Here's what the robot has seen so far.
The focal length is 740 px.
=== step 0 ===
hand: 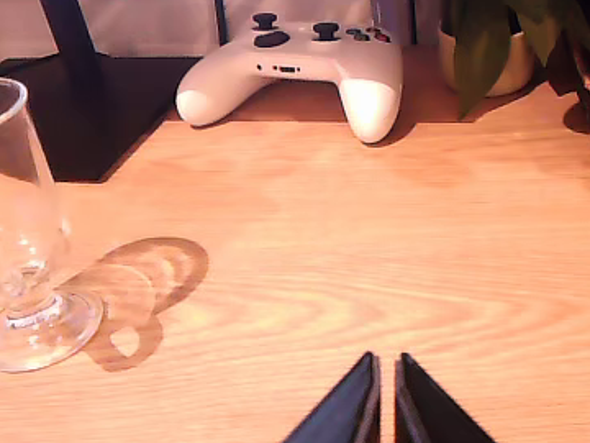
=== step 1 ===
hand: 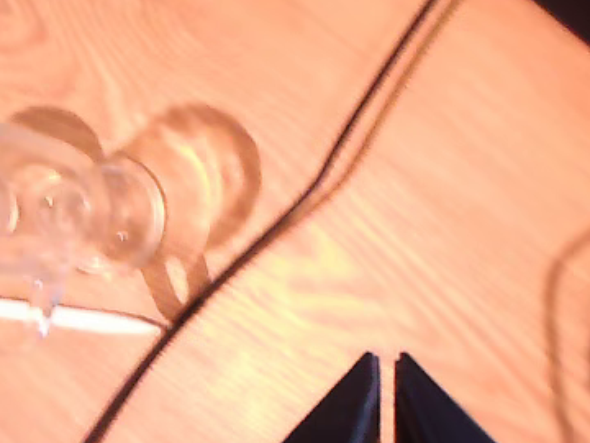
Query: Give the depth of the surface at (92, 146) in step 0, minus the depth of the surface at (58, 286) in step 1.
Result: 15.4 cm
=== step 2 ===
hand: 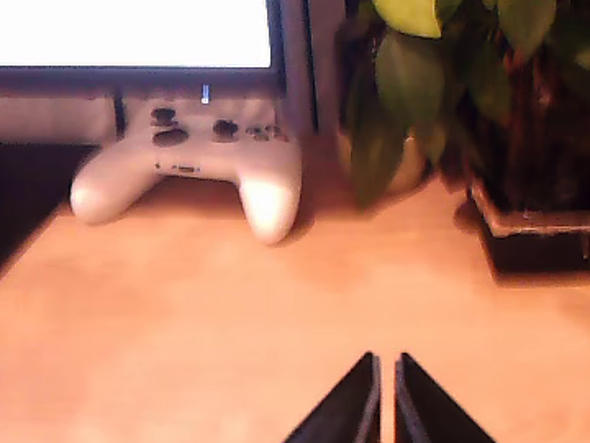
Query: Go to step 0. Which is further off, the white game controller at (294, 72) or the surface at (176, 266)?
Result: The white game controller at (294, 72)
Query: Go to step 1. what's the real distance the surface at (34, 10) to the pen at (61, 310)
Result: 14.2 cm
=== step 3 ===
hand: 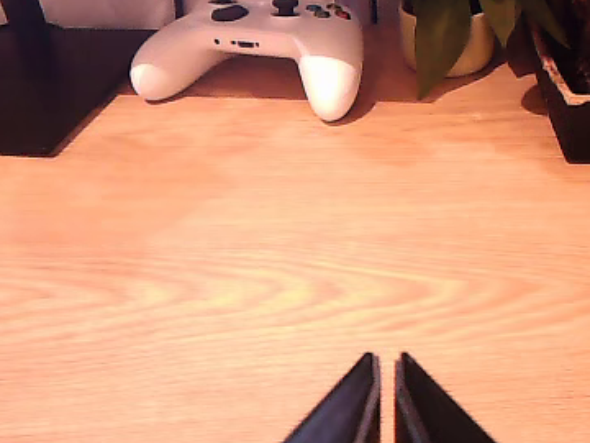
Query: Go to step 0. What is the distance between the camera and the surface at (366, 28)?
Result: 49.7 cm
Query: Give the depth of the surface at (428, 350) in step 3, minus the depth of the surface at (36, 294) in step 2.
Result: -14.3 cm
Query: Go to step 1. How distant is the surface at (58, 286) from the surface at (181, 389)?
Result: 7.5 cm
